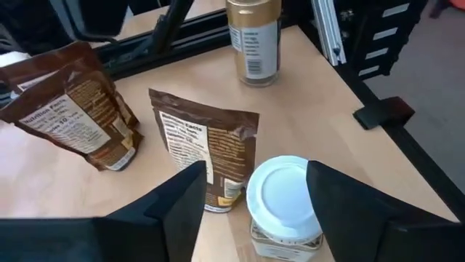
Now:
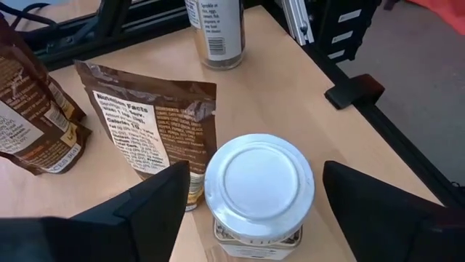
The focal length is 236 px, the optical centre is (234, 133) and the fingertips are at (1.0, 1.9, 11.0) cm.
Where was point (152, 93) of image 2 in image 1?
[206, 117]
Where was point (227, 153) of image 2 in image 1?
[265, 170]
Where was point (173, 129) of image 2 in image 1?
[220, 146]
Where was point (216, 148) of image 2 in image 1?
[254, 163]
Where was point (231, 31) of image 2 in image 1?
[268, 55]
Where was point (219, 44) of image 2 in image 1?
[256, 65]
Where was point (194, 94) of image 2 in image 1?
[241, 120]
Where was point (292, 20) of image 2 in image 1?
[326, 41]
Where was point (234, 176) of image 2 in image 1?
[270, 188]
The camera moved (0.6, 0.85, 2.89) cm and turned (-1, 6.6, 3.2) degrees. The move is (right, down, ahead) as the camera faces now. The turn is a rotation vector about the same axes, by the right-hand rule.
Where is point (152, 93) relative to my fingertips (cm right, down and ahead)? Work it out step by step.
Match in image 1: (206, 117)
Lens distortion: small
Corrected for the turn = (206, 117) rotated by (1, -6.6, -3.2) degrees = (177, 115)
Shift in x = 177 - 152 = 25 px
Pixels from centre = 177 - 234 = -57 px
Depth = (focal length * move right - pixels from centre * move ahead) / shift = (236 * 0.6 - (-57) * 2.89) / 25 = (141.6 - (-164.73)) / 25 = 306.33 / 25 = 12.3 cm
Right of the camera = (x - centre x) * depth / focal length = (152 - 234) * 12.3 / 236 = -4.3 cm
Down from the camera = (y - centre y) * depth / focal length = (93 - 133) * 12.3 / 236 = -2.1 cm
From the fingertips = (right, down, depth) - fingertips = (-4.3, -2.1, 12.3) - (1.0, 1.9, 11.0) = (-5.3, -4.0, 1.3) cm
Between the fingers? no
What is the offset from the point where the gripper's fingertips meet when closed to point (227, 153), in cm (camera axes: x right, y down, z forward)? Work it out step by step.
Match in image 1: (265, 170)
Lens distortion: small
Corrected for the turn = (265, 170) rotated by (1, -6.6, -3.2) degrees = (239, 164)
Shift in x = 239 - 227 = 12 px
Pixels from centre = 239 - 234 = 5 px
Depth = (focal length * move right - pixels from centre * move ahead) / shift = (236 * 0.6 - 5 * 2.89) / 12 = (141.6 - 14.45) / 12 = 127.15 / 12 = 10.6 cm
Right of the camera = (x - centre x) * depth / focal length = (227 - 234) * 10.6 / 236 = -0.3 cm
Down from the camera = (y - centre y) * depth / focal length = (153 - 133) * 10.6 / 236 = 0.9 cm
From the fingertips = (right, down, depth) - fingertips = (-0.3, 0.9, 10.6) - (1.0, 1.9, 11.0) = (-1.3, -1.0, -0.4) cm
Between the fingers? maybe
